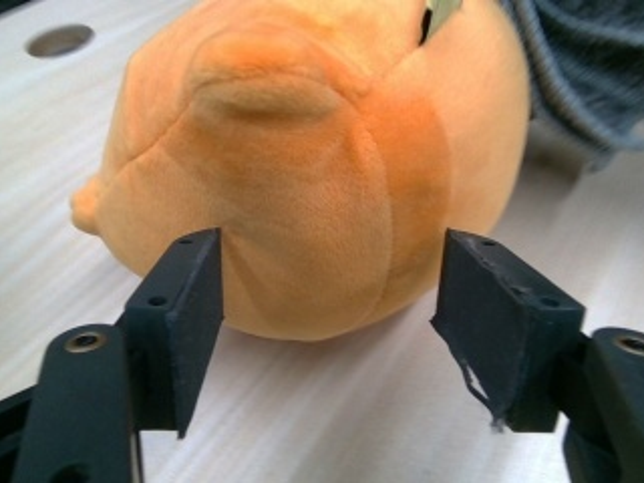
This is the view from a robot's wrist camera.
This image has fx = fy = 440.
How far is pixel (286, 190) from me, looking through this camera in cm?

11.0 cm from the camera.

Estimate the extra distance from the camera to pixel (375, 93) compared with pixel (135, 353). (Unit: cm)

By about 3.7 cm.

So how far away from us is pixel (208, 220) in this picture in cm?

It's 10.3 cm away.

